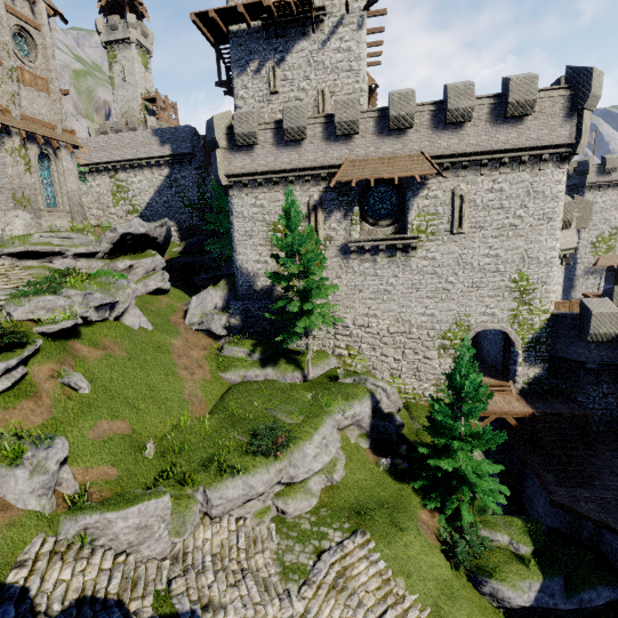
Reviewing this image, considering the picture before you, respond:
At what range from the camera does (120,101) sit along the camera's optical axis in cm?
5877

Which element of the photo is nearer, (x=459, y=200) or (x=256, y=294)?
(x=459, y=200)

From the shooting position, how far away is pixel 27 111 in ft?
76.4

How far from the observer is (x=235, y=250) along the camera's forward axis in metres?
24.4

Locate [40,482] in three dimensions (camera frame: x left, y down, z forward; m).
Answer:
(8.03, 5.19, 10.46)

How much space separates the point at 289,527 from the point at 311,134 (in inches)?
807

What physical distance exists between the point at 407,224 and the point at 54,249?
22408 millimetres

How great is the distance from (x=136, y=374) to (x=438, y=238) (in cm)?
1857

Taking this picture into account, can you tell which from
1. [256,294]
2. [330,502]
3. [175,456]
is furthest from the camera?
[256,294]

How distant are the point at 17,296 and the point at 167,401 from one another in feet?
26.4

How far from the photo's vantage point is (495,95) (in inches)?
796

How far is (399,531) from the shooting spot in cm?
1469

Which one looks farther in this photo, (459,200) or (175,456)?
(459,200)

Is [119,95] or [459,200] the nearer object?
[459,200]

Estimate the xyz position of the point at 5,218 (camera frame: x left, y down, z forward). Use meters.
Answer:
(19.18, -5.68, 22.10)

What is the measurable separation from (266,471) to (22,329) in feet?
39.1

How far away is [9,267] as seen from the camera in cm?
2118

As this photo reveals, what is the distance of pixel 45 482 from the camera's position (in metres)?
10.5

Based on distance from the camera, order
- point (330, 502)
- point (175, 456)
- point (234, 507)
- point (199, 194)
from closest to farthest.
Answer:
point (234, 507), point (175, 456), point (330, 502), point (199, 194)

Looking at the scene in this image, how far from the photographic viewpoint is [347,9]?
983 inches

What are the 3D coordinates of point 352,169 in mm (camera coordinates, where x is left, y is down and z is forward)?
(-2482, -8112, 21545)

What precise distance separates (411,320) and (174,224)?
27.2m

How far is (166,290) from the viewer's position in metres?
28.2
